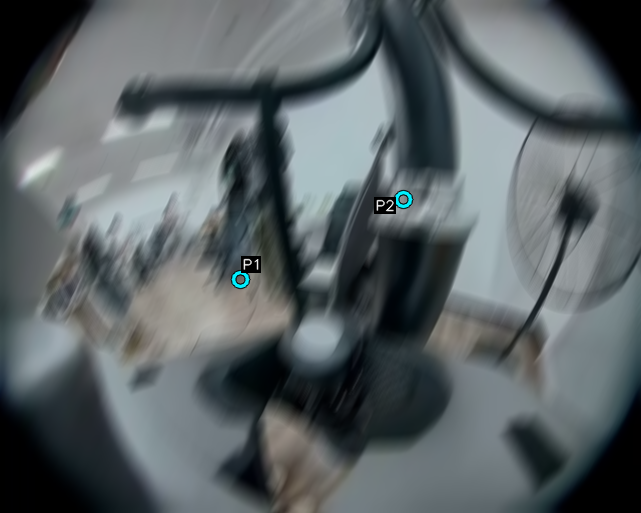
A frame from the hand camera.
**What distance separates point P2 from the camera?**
Roughly 0.066 m

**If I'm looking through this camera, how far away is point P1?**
Roughly 2.067 m

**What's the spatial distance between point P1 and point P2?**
Roughly 2.373 m

